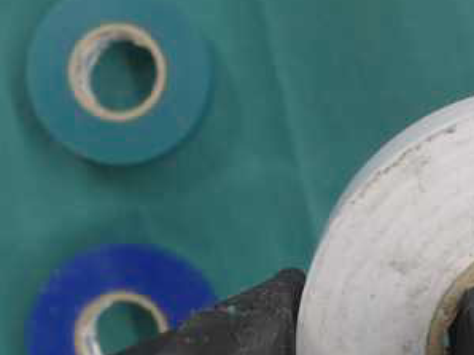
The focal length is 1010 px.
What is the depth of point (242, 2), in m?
0.417
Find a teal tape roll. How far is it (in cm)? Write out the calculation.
Pixel: (105, 13)
Opposite edges: (40, 24), (193, 126)
Apparent span = √((193 − 40)² + (126 − 24)²) = 184 px
Real span ≈ 7.4 cm
Depth = focal length × real span ÷ apparent span = 1010 × 7.4 ÷ 184 = 40.6 cm
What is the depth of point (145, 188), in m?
0.421
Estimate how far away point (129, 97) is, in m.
0.417
